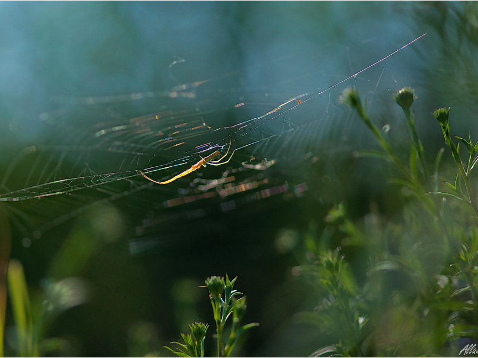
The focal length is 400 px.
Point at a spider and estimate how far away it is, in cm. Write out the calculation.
Position in the image: (198, 164)
Edge pixels: (152, 182), (235, 149)
Size in the image = √((235 − 152)² + (182 − 149)²) = 89 px
Real size ≈ 2.8 cm
Distance from the camera = focal length × real size ÷ size in the image = 400 × 2.8 ÷ 89 = 12.6 cm
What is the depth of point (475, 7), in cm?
13.6
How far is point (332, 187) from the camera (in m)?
0.178
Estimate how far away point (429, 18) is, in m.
0.153
